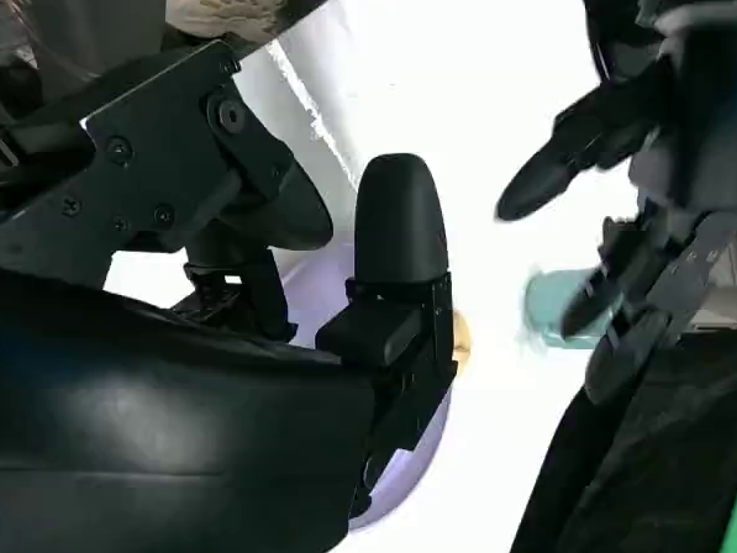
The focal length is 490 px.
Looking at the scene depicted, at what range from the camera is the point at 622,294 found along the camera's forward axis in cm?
21.7

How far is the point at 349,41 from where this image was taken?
13.66 inches

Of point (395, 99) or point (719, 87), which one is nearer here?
point (719, 87)

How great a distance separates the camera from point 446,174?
15.82 inches

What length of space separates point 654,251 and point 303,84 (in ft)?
0.762

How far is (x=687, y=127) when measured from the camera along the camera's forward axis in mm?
182

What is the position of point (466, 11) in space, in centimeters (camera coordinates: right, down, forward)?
(8.7, -23.7, 42.7)

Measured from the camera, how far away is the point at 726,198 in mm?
184

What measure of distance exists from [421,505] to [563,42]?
50.3 centimetres

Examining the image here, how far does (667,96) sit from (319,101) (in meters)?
0.210

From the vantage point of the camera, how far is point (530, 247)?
1.586 ft

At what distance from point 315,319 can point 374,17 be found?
0.766ft

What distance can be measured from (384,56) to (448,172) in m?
0.105

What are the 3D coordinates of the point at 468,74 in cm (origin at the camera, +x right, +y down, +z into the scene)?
(8.9, -17.9, 42.5)

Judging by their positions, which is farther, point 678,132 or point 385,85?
point 385,85

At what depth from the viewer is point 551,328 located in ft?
1.547

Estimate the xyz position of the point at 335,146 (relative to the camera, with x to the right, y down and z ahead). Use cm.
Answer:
(-2.3, -9.0, 33.4)

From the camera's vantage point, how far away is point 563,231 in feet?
1.728

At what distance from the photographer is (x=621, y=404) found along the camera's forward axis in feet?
2.623

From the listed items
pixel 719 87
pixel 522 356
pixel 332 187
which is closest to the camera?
pixel 719 87

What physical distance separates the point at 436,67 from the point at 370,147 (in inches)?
4.26

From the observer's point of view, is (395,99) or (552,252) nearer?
(395,99)

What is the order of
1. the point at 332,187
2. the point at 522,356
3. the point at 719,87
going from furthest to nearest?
1. the point at 522,356
2. the point at 332,187
3. the point at 719,87
